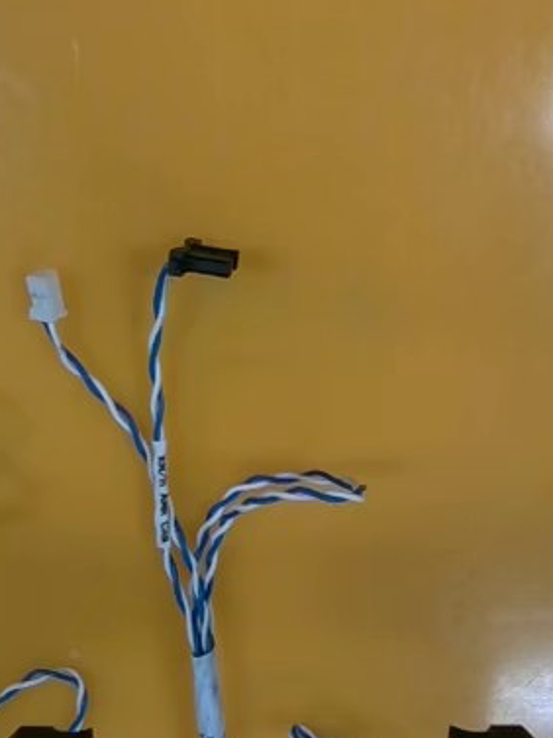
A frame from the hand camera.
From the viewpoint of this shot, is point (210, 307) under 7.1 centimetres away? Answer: no
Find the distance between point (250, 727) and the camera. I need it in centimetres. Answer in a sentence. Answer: From the lens, point (250, 727) is about 17 centimetres away.
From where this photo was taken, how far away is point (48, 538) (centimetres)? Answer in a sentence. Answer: Point (48, 538) sits 16 centimetres from the camera.
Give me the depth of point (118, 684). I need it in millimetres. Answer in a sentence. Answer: The camera sees point (118, 684) at a depth of 168 millimetres.
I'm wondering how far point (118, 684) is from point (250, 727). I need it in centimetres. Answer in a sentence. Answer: The Euclidean distance from point (250, 727) to point (118, 684) measures 3 centimetres.
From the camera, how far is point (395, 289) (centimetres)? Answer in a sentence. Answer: From the lens, point (395, 289) is about 15 centimetres away.
